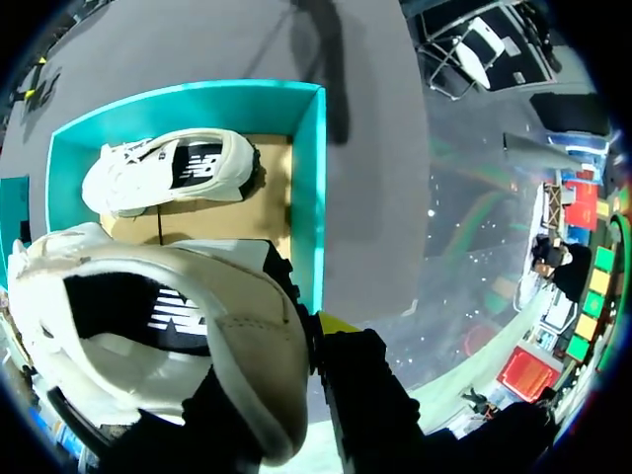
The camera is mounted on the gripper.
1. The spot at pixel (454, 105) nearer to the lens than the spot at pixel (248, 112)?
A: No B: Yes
A
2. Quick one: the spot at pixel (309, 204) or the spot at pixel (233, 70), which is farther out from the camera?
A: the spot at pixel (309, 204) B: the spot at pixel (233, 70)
B
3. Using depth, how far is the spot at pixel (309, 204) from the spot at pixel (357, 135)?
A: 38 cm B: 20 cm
B
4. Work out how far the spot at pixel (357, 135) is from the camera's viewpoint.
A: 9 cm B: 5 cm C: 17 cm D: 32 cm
D
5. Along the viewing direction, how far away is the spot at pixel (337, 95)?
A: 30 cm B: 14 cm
A
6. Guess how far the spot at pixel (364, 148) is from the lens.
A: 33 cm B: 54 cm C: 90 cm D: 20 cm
A
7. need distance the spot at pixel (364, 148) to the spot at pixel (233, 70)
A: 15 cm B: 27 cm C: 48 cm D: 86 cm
B
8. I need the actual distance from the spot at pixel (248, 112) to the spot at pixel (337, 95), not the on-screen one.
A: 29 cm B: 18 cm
B
